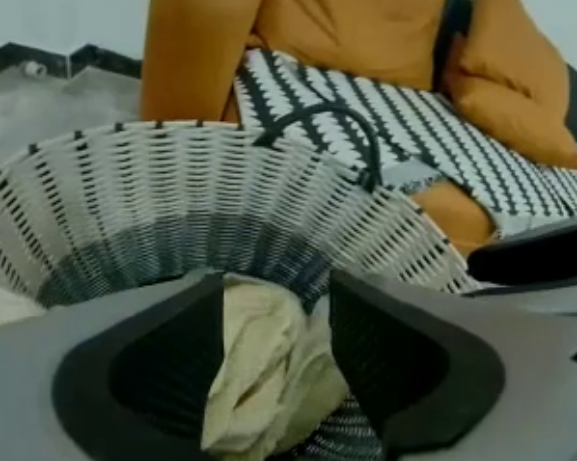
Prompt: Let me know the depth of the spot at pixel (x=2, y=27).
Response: It's roughly 56.8 cm from the lens.

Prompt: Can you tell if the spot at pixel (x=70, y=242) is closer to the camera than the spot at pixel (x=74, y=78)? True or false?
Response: true

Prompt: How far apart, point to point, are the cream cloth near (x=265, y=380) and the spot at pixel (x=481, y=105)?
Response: roughly 65.4 cm

